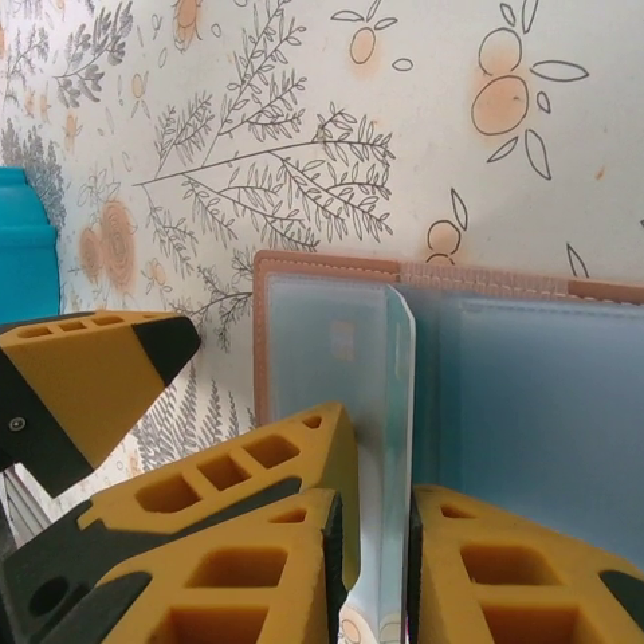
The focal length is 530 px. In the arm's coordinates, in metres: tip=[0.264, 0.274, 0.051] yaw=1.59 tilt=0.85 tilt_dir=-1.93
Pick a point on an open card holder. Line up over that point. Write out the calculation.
Open card holder: pixel (639, 416)
Spot straight below the gripper: (483, 457)
Gap right in the image ≈ 0.031 m
Gap up in the image ≈ 0.017 m
Image right, in the arm's axes = (cos(yaw), sin(yaw)) = (cos(1.59), sin(1.59)) = (-0.019, 1.000)
Image up, in the arm's axes = (-sin(yaw), cos(yaw)) = (-1.000, -0.019)
Move = gap right × image right + gap up × image up = 0.031 × (-0.019, 1.000) + 0.017 × (-1.000, -0.019) = (-0.018, 0.031) m
New position = tip + move = (0.264, 0.274) + (-0.018, 0.031) = (0.246, 0.305) m
Distance to move = √((-0.018)² + 0.031²) = 0.036 m
Lined up already (within 0.02 m)? 0.036 ≥ 0.02, so no
